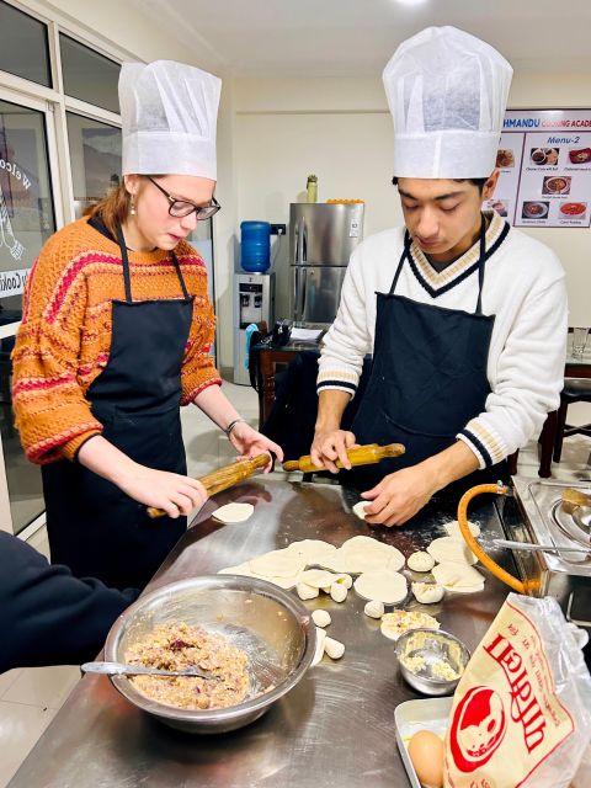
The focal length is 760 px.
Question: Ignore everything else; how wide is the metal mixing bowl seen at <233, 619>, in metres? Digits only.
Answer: 0.33

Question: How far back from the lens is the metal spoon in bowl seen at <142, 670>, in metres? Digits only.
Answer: 1.06

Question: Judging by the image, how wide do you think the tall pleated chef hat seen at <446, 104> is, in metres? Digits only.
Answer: 0.23

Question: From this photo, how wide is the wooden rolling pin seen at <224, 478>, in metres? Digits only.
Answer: 0.04

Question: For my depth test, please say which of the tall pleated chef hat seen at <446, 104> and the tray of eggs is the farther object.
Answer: tall pleated chef hat

